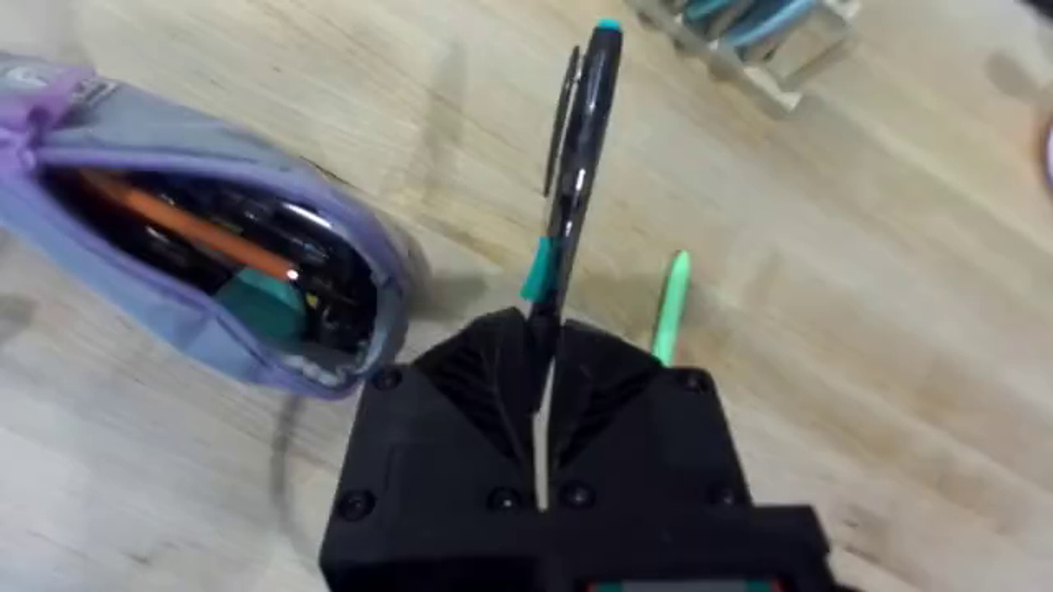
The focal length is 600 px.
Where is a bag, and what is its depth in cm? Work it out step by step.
Pixel: (83, 124)
Edges: (138, 318), (238, 129)
Span in pixels = sqrt((238 - 138)^2 + (318 - 129)^2) = 214 px
True span: about 8.2 cm
Depth = focal length * true span / span in pixels = 600 * 8.2 / 214 = 23.0 cm
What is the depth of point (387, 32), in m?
0.320
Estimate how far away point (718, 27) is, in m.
0.320
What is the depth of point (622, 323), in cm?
33.8
